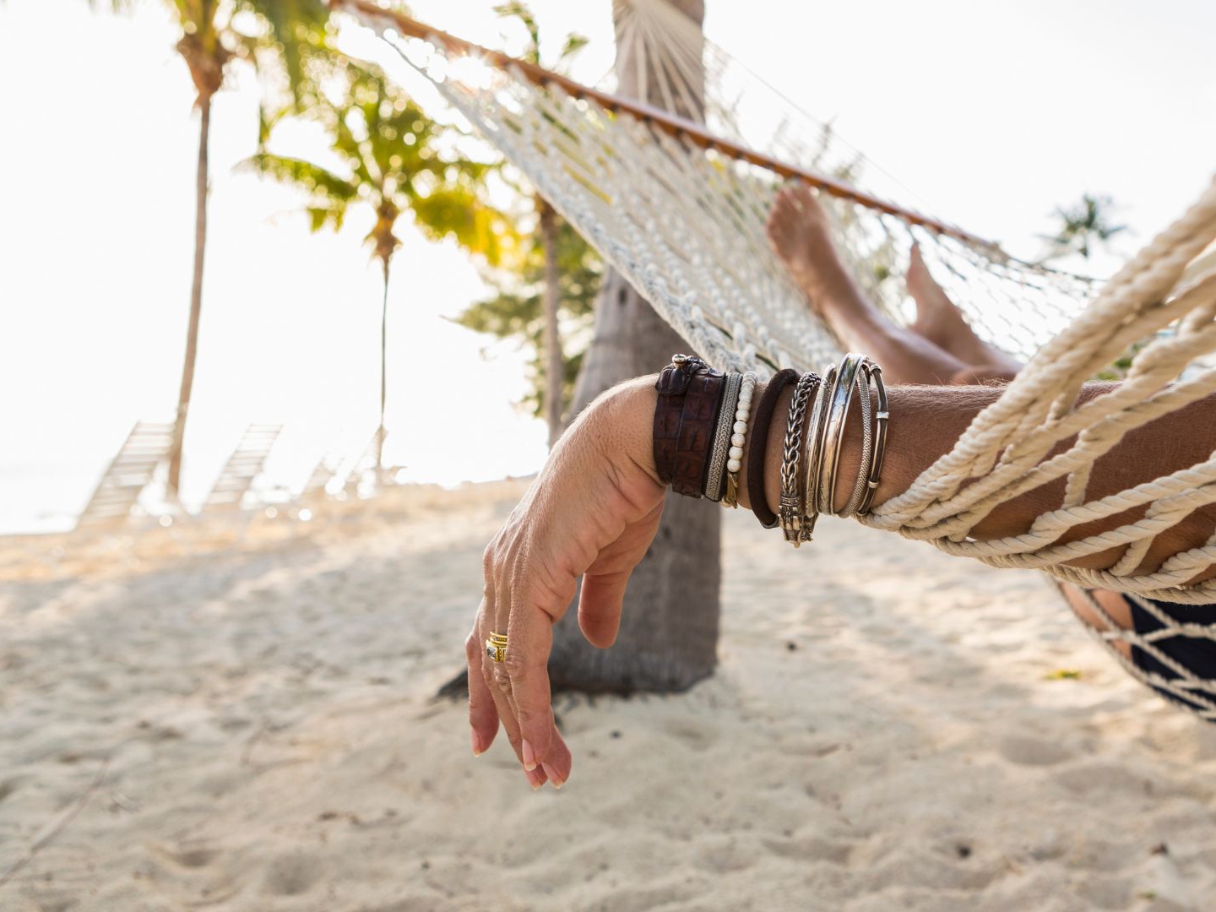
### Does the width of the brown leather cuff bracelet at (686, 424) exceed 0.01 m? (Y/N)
Y.

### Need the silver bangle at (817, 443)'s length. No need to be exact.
Roughly 0.06 m.

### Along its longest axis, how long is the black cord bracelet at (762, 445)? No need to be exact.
Roughly 0.06 m.

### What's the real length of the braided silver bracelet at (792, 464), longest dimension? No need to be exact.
Roughly 0.07 m.

